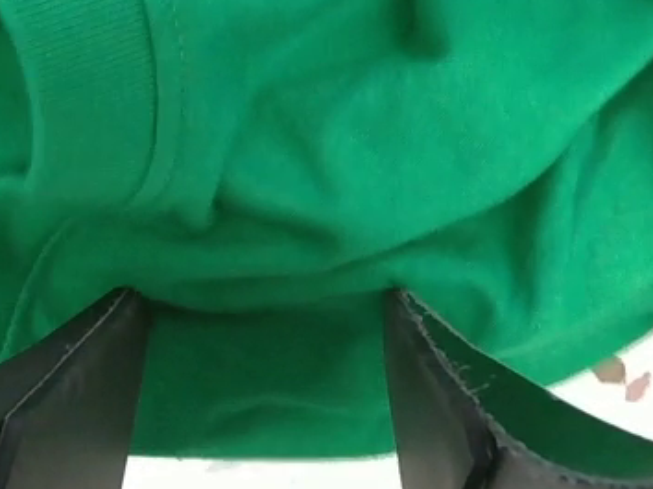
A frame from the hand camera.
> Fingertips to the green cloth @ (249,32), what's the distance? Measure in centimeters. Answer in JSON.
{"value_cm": 5.6}
